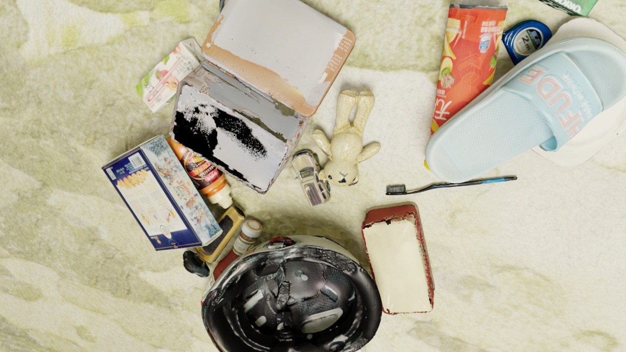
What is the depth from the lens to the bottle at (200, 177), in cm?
73.8
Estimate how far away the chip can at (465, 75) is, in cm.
58.7
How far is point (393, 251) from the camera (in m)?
0.658
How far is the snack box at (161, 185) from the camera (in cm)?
74.3
